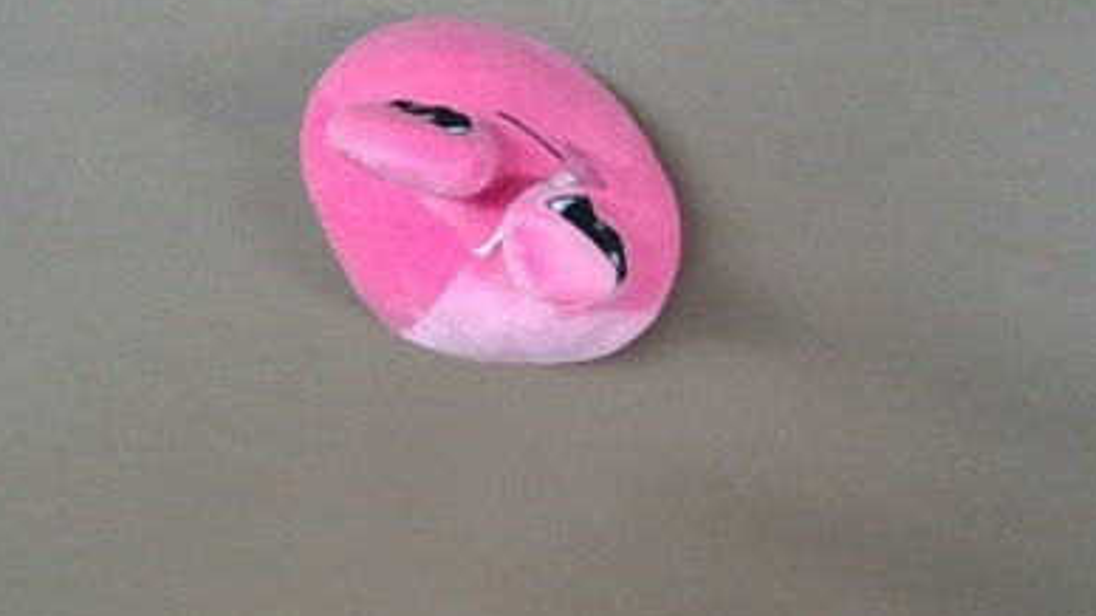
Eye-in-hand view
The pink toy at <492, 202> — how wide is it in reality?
~6.4in
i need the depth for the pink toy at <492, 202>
~16.9in
